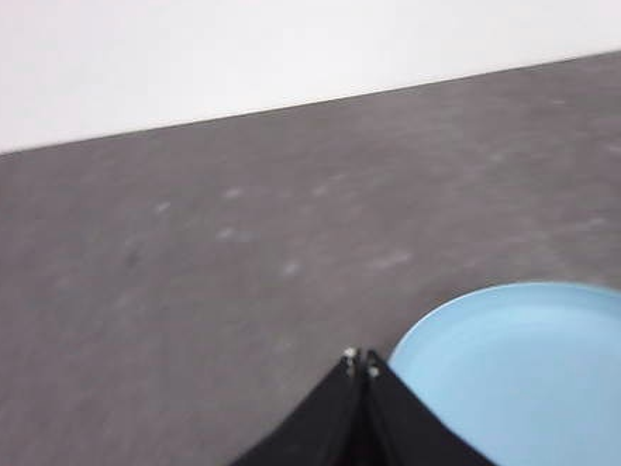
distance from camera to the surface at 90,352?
427 mm.

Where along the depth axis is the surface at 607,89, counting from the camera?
757 mm.

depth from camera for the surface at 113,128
741 mm.

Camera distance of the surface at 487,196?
563 mm.

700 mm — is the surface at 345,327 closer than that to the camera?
Yes.

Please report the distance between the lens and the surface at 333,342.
413 mm.

